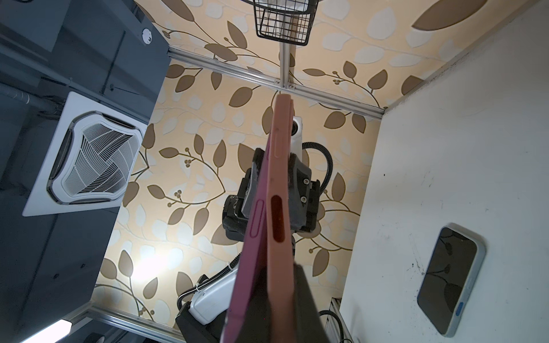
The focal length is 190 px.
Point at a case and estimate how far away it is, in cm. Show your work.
Position in the image: (276, 207)
Edges: (266, 218), (289, 218)
Apparent span = 289 − 266 = 23 px
Real span ≈ 1.0 cm
Depth = focal length × real span ÷ apparent span = 190 × 1.0 ÷ 23 = 8.3 cm
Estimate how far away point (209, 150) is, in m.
0.82
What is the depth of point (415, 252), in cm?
40.4
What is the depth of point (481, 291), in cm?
26.8
